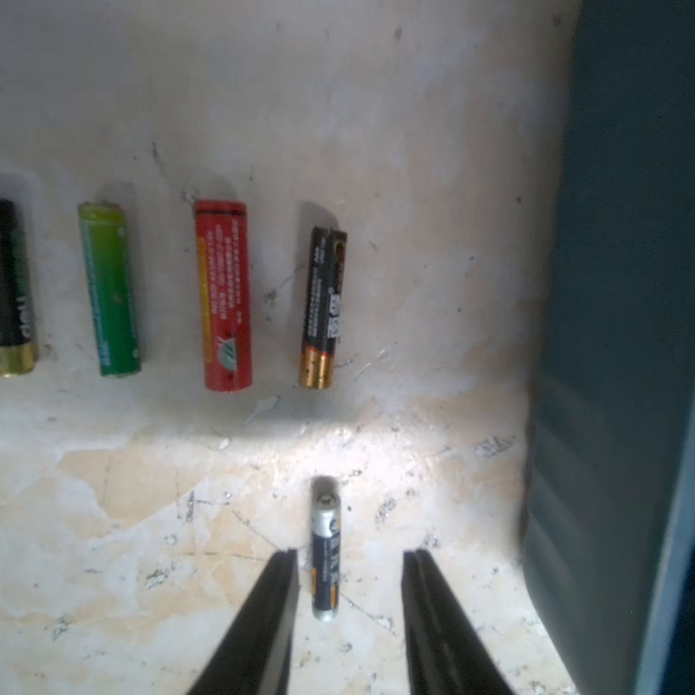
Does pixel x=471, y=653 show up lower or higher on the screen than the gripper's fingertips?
Lower.
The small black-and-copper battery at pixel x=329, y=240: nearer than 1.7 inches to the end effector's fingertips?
Nope.
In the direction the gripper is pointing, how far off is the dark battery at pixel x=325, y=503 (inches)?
1
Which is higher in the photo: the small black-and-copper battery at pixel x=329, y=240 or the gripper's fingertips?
The small black-and-copper battery at pixel x=329, y=240.
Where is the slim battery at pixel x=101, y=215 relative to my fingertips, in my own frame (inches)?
left 3, then up 3, then forward 1
